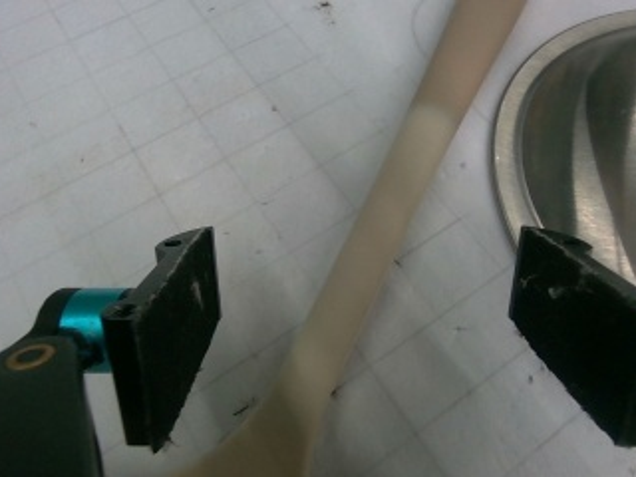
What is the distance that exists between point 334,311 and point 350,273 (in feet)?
0.035

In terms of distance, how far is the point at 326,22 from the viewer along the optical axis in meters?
0.162

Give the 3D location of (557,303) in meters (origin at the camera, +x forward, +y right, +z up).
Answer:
(0.079, 0.044, -0.012)

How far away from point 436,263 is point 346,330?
34 mm

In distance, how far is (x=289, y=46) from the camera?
0.158 m

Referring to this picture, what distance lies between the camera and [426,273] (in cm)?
12.3

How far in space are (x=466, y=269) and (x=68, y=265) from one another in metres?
0.115

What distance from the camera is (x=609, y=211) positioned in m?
0.125

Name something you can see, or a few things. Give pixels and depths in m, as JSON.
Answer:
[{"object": "handle", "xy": [366, 249], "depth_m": 0.113}]

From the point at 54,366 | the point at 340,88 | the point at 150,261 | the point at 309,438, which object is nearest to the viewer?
the point at 54,366

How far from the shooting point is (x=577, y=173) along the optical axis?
0.428 feet

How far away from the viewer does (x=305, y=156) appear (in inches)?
5.48

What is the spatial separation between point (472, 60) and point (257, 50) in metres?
0.075

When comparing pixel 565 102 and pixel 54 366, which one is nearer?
pixel 54 366

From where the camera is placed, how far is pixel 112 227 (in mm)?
131

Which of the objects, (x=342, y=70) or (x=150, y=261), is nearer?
(x=150, y=261)

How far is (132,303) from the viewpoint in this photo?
6.7 cm

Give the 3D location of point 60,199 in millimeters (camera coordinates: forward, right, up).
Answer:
(135, -81, 12)
